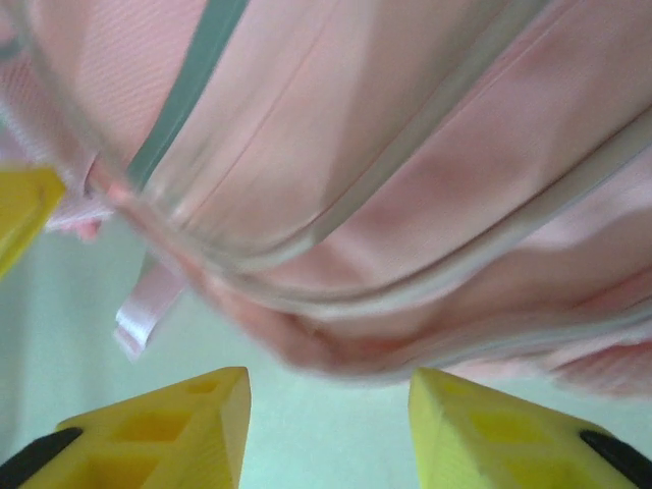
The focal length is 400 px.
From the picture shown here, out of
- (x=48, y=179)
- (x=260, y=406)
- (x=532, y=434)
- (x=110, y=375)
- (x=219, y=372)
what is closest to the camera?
(x=532, y=434)

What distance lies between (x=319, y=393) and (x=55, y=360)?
0.734ft

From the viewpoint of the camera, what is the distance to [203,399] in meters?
0.074

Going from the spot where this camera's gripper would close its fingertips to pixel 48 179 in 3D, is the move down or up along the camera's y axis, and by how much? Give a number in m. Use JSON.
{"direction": "up", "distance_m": 0.058}

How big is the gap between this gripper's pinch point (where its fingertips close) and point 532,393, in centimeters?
13.5

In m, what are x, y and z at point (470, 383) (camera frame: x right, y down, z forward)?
(0.030, 0.029, 0.082)

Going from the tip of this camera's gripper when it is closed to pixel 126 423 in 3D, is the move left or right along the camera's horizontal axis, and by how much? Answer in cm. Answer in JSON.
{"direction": "left", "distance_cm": 3.5}

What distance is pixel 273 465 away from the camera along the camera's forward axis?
0.800 feet

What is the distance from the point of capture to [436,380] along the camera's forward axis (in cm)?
8.3

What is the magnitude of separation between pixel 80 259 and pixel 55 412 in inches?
5.34

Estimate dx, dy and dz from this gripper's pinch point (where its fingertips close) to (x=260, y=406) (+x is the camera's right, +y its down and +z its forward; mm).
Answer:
(-40, 65, 148)

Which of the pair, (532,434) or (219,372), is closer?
(532,434)

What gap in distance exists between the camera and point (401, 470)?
21.3 centimetres

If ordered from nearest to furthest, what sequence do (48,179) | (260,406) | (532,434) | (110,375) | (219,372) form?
(532,434)
(219,372)
(48,179)
(260,406)
(110,375)

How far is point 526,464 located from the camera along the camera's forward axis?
59 millimetres

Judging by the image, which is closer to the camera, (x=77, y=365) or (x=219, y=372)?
(x=219, y=372)

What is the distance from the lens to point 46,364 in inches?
12.38

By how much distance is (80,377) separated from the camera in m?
0.301

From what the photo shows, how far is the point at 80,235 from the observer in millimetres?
267

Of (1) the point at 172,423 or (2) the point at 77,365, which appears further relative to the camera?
(2) the point at 77,365

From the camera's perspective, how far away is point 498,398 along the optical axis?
75 millimetres

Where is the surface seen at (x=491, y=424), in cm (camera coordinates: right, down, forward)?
(3.0, 3.3, 7.2)

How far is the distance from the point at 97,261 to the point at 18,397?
0.162 metres

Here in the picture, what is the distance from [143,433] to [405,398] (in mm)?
160

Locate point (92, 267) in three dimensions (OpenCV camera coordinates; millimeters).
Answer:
(-163, 16, 279)

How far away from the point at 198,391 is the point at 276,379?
16.4cm
